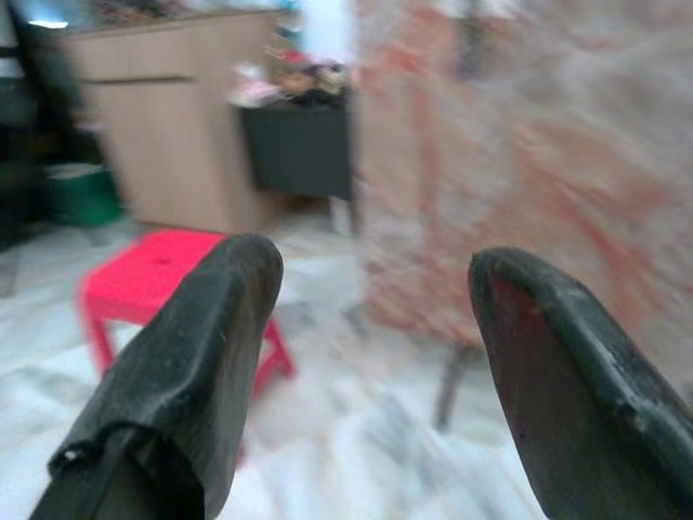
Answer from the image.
**Question:** How far off is the point at x=145, y=337 from whoever took this picture?
**Answer:** It's roughly 61mm from the lens.

**Question:** Out of the point at x=373, y=183 and the point at x=217, y=355, which is closer in?
**Answer:** Should be the point at x=217, y=355.

**Question:** How far off is the point at x=600, y=238 from whoever took this picture?
**Answer:** It's roughly 701mm from the lens.

**Question:** I'd like the distance from the camera to the point at x=533, y=95.
**Answer:** Looks like 649mm.

